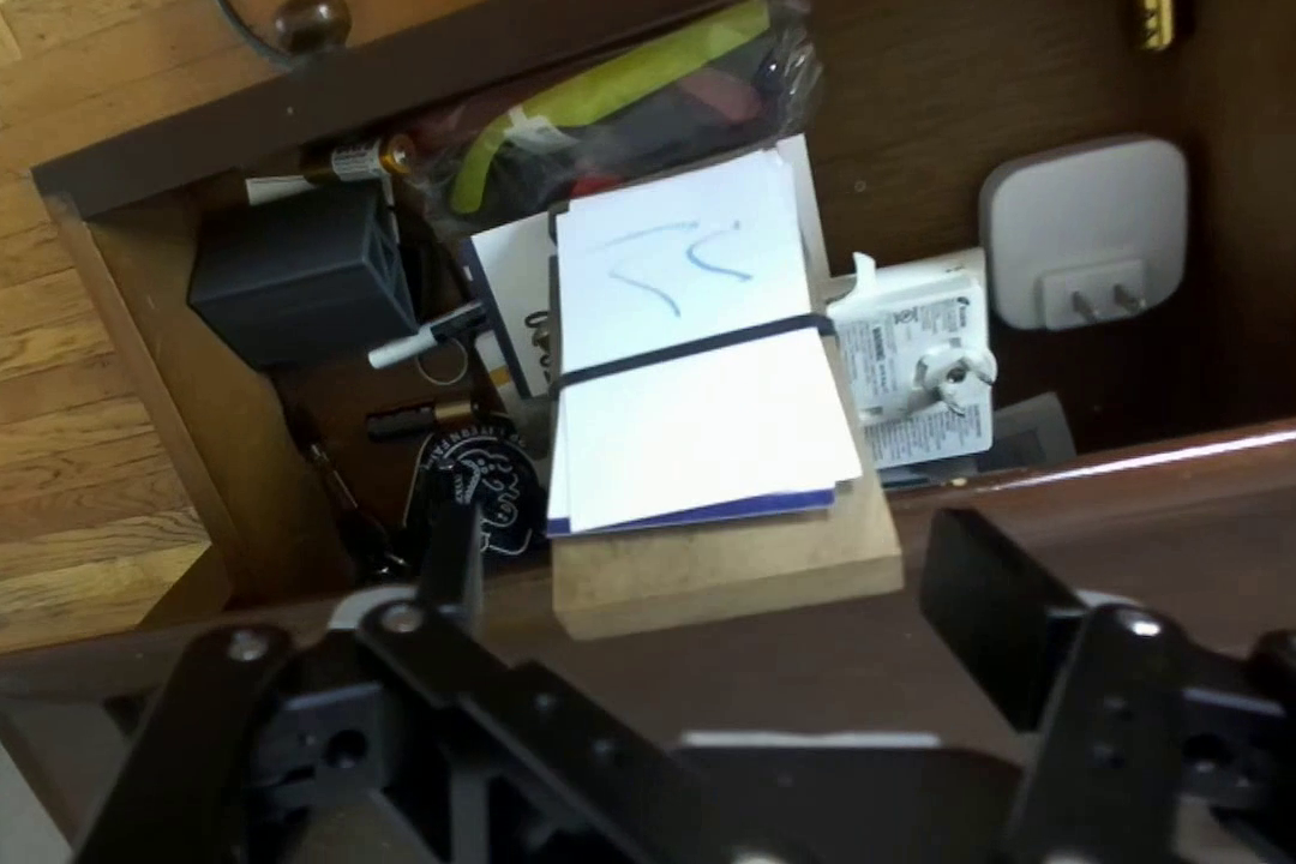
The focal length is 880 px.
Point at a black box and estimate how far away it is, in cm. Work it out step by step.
Location: (301, 298)
Endpoints: (190, 304), (399, 255)
Apparent span = sqrt((399 - 190)^2 + (304 - 255)^2) = 215 px
Physical span ≈ 8.1 cm
Distance from the camera = focal length * physical span / apparent span = 880 * 8.1 / 215 = 33.2 cm
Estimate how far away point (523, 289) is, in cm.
33.6
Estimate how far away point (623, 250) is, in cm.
28.2
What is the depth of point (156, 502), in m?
1.115
